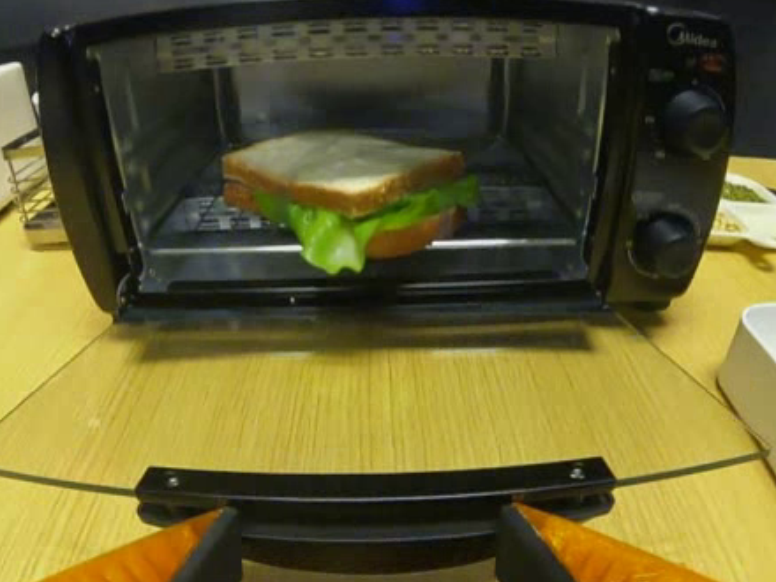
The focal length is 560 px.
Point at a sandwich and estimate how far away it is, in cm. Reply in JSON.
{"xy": [371, 196], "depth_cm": 25.0}
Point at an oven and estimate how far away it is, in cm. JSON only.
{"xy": [589, 85], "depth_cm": 24.0}
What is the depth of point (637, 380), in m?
0.253
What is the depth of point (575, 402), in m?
0.243
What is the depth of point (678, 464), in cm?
20.3
